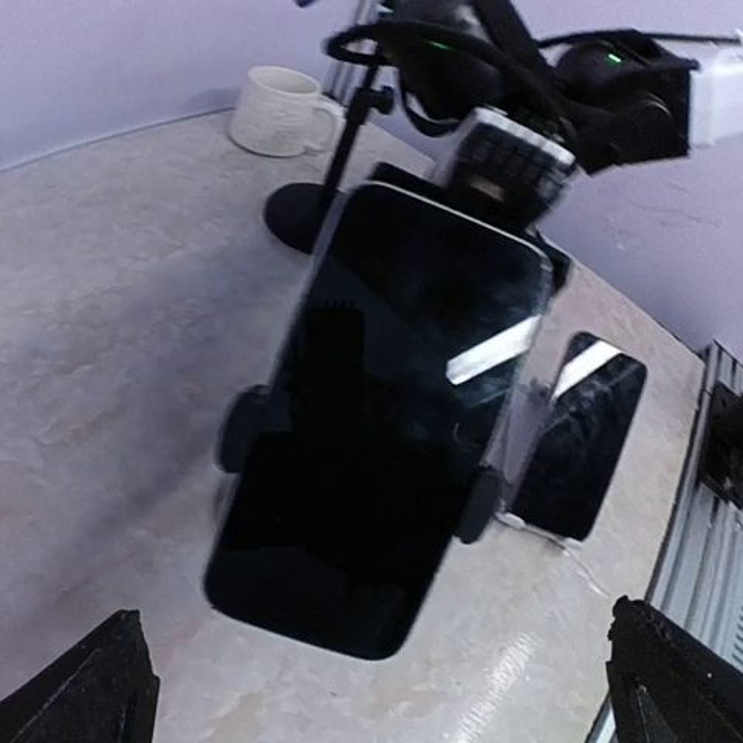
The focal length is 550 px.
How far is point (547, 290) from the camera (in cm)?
16.2
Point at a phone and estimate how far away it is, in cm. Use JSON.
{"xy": [393, 378], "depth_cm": 16.0}
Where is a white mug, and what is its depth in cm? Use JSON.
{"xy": [284, 119], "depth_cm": 57.7}
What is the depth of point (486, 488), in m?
0.16
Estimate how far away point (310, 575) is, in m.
0.16
